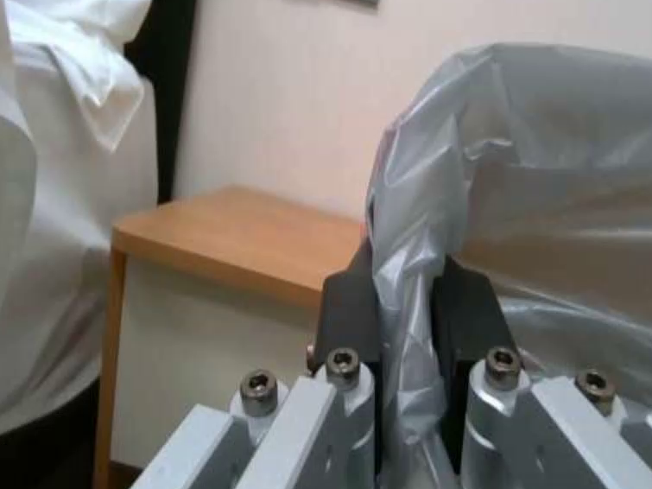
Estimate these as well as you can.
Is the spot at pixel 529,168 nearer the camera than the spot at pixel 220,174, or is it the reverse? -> the spot at pixel 529,168
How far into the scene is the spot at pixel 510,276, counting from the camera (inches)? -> ~6.1 in
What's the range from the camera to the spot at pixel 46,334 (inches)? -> ~15.4 in
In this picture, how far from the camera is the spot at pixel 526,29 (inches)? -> ~23.9 in
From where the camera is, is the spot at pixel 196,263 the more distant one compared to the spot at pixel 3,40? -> yes
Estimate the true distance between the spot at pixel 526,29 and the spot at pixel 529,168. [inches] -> ~22.6 in
